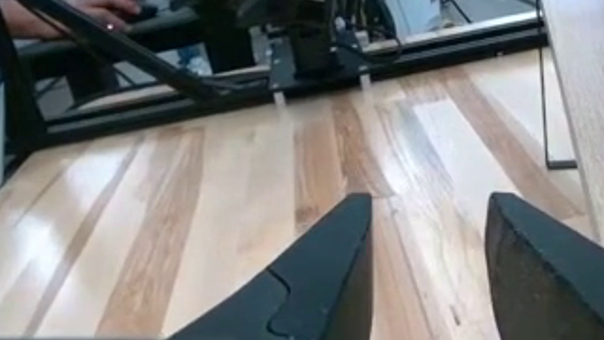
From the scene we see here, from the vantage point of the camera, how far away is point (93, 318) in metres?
0.413

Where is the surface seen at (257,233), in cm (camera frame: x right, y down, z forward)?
(-3.1, 4.6, 46.0)

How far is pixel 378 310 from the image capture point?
0.356 metres

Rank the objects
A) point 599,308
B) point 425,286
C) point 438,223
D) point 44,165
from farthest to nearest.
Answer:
point 44,165 → point 438,223 → point 425,286 → point 599,308

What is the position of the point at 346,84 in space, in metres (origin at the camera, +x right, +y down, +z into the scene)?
(0.053, -0.101, 0.703)

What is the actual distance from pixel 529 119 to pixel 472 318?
0.256 meters

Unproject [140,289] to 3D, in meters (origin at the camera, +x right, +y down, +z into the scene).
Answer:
(-0.106, 0.079, 0.430)

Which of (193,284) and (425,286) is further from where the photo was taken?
(193,284)

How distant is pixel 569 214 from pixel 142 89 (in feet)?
1.923

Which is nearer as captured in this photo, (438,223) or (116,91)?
(438,223)

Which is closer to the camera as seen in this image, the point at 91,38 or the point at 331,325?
the point at 331,325

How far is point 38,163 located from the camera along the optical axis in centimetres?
67.4

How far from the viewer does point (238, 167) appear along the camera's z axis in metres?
0.566

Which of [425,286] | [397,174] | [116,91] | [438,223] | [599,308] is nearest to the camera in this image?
[599,308]

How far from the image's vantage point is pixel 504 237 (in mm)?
89

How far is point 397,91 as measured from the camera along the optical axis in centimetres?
64.7

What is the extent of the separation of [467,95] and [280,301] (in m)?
0.565

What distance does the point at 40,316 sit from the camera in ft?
1.406

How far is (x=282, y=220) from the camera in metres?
0.469

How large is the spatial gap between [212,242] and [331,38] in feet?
1.005

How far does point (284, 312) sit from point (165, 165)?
55.4 cm

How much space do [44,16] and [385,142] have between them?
45.3 cm

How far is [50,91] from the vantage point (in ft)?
3.016
